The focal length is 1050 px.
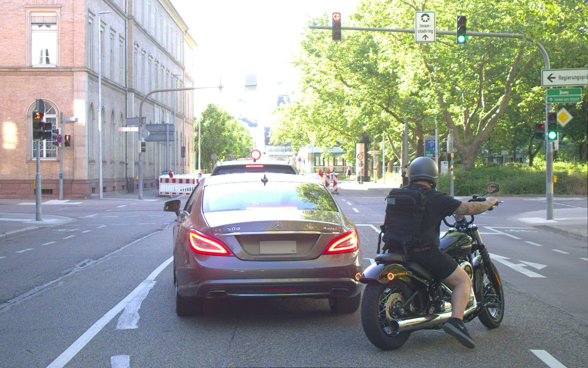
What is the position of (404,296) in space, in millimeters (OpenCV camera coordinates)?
(934, 956, 8745)

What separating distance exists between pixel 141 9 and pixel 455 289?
177 ft

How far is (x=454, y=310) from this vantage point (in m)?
8.75

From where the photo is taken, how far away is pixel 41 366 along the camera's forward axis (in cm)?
821

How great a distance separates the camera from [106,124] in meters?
51.4

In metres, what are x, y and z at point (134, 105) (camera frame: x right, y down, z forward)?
(-9.06, -4.25, 60.26)

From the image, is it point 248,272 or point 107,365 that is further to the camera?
point 248,272

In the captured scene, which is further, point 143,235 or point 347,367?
point 143,235

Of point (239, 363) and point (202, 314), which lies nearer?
point (239, 363)

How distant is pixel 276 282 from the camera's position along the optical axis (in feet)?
31.4

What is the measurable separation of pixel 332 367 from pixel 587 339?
9.27 ft

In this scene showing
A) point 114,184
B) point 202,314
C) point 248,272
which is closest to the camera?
point 248,272

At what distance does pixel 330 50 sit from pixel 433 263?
6611 cm

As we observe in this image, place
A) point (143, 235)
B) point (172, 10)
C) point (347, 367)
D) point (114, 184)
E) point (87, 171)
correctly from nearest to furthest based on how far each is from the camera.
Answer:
point (347, 367) < point (143, 235) < point (87, 171) < point (114, 184) < point (172, 10)

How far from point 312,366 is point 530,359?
1789mm

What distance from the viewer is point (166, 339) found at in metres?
9.24

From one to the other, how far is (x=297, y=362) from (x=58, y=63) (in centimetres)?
4821

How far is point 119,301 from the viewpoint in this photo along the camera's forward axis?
471 inches

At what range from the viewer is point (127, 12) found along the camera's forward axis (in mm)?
57770

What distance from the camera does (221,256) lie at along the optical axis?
381 inches

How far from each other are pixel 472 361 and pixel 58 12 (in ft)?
141

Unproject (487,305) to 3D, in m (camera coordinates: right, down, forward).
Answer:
(1.74, 1.11, 9.35)

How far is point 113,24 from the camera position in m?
53.5
